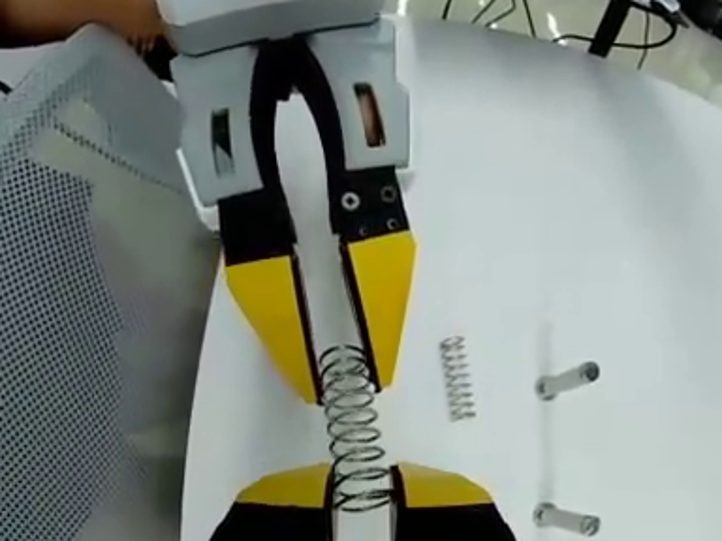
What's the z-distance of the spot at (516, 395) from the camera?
From the viewpoint of this photo, the spot at (516, 395) is 9 inches away.
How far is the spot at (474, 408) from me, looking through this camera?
The camera's distance to the spot at (474, 408) comes out to 9 inches.
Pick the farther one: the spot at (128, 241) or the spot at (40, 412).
Depth comparison of the spot at (128, 241) and the spot at (40, 412): the farther is the spot at (128, 241).
